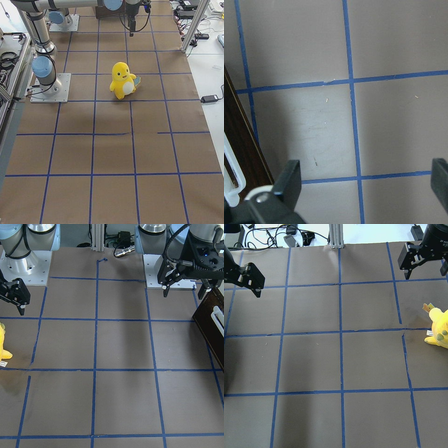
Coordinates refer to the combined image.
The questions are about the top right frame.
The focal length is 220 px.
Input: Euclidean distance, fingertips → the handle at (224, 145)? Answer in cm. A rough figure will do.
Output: 29
